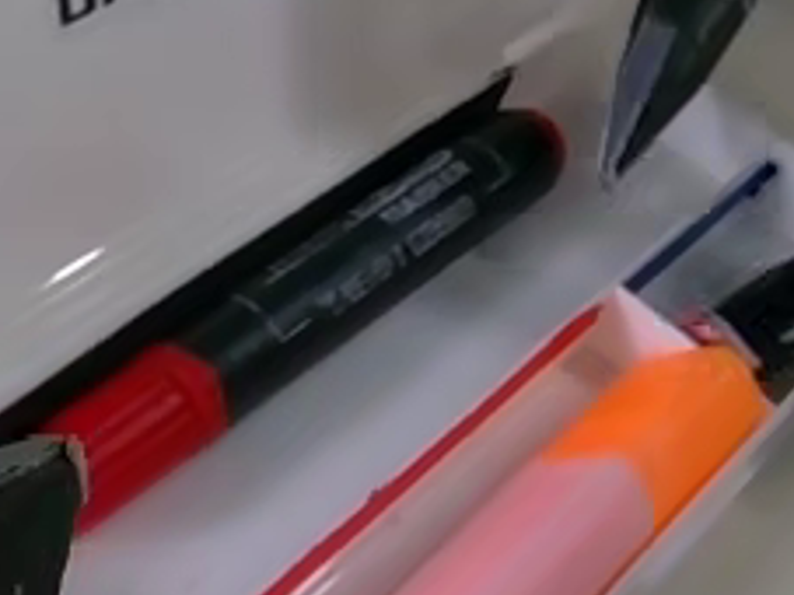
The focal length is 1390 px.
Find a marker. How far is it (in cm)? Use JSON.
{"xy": [138, 425], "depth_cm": 20.0}
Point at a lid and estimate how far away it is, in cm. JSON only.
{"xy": [75, 22], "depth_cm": 19.8}
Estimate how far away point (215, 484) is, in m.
0.215
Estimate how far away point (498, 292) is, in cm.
25.2
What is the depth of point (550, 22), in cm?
28.3
